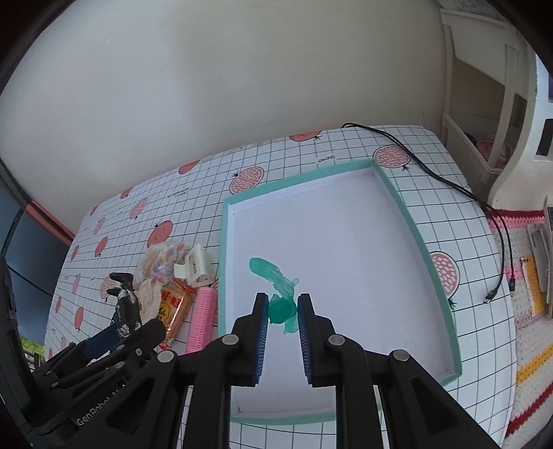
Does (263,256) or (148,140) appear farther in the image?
(148,140)

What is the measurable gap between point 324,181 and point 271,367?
0.254 metres

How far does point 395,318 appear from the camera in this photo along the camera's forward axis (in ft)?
0.611

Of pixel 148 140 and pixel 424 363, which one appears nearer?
pixel 424 363

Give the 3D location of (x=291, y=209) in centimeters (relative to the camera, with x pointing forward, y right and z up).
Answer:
(29.8, 1.5, 4.8)

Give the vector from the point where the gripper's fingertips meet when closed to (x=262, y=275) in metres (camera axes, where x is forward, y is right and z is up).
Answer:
(-0.003, -0.012, 0.017)

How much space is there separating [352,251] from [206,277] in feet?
0.602

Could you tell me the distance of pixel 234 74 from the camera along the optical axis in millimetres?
351

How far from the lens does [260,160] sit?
0.392 metres

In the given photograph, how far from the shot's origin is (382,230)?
240mm

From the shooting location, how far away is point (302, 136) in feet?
1.294

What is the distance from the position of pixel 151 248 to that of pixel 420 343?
40.9 cm

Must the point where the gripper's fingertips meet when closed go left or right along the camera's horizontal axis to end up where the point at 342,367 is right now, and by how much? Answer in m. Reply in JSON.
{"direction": "right", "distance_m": 0.020}

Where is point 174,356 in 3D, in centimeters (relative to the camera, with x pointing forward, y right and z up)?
(6.2, -3.8, -4.1)

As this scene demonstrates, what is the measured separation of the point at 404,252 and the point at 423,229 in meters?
0.048

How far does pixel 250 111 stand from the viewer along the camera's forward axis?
1.420ft

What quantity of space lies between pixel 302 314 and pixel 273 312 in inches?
0.98

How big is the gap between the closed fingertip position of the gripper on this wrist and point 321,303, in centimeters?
10.4

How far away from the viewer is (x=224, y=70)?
0.341 metres

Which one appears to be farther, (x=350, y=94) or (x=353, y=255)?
(x=350, y=94)

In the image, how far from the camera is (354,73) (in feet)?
1.066

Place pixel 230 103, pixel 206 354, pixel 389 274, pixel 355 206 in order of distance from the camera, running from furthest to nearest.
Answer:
1. pixel 230 103
2. pixel 355 206
3. pixel 389 274
4. pixel 206 354

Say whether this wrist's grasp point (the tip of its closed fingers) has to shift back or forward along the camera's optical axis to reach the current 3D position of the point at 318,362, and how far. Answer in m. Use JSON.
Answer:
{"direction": "back", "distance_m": 0.061}

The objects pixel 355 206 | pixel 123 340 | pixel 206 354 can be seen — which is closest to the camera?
pixel 206 354

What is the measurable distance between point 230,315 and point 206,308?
30 mm

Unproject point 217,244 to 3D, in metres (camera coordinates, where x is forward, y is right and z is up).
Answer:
(0.311, -0.094, -0.001)

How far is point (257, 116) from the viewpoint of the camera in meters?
0.445
